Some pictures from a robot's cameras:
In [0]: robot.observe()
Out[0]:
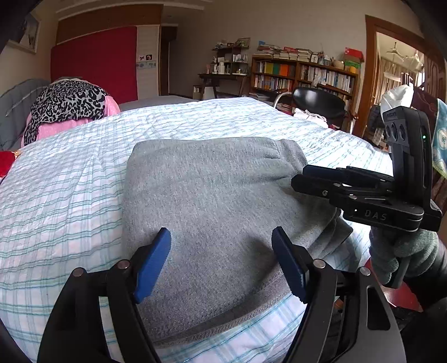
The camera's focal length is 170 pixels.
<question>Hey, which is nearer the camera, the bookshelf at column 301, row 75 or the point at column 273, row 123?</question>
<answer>The point at column 273, row 123 is closest.</answer>
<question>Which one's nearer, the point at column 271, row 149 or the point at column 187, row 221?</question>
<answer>The point at column 187, row 221 is the nearer one.</answer>
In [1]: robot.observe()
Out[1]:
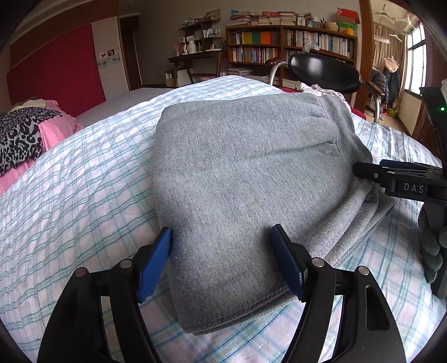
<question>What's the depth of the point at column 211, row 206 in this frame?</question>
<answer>I'd say 12 cm.</answer>
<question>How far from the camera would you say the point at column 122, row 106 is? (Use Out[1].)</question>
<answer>I'd estimate 128 cm.</answer>
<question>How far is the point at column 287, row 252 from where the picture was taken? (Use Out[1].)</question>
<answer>Roughly 8 cm from the viewpoint.</answer>
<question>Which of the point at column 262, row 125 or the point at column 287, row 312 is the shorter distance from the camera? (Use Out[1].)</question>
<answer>Going with the point at column 287, row 312.</answer>
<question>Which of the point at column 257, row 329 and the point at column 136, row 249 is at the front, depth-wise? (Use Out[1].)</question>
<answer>Should be the point at column 257, row 329.</answer>
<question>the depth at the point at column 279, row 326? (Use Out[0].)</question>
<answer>11 cm, roughly.</answer>
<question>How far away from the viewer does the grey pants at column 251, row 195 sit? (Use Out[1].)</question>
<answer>That's 13 cm.</answer>
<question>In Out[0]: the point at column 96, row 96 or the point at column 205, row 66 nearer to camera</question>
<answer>Should be the point at column 96, row 96.</answer>
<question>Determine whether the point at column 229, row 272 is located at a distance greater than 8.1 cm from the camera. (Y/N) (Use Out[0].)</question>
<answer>Y</answer>
